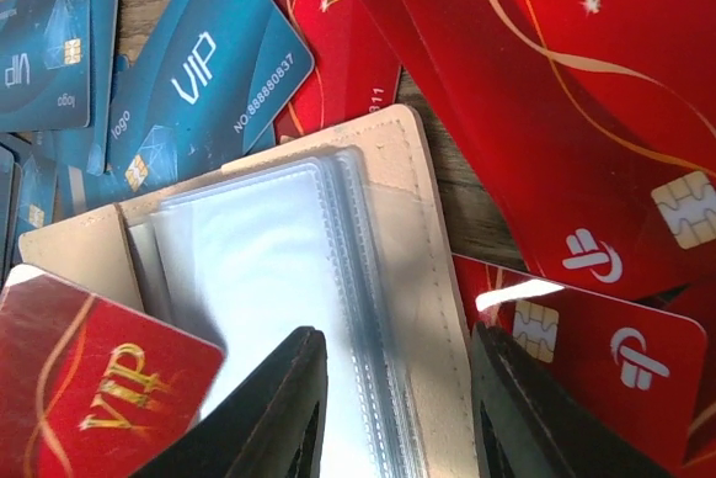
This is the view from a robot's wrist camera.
Operator: Toward the red card at x=99, y=404: must the card holder at x=425, y=207 shift left or right in the frame?
[a] right
[b] left
Robot: [b] left
Operator: Suppose the gripper extends 1.2 inches forward. Do the fingertips end up beyond the point level with the card holder at x=425, y=207?
[a] No
[b] Yes
Robot: [b] Yes
Operator: I need the image direction: is the card holder at x=425, y=207 up or down from the red card at x=99, y=404 in this shot?
[a] up
[b] down
Robot: [a] up
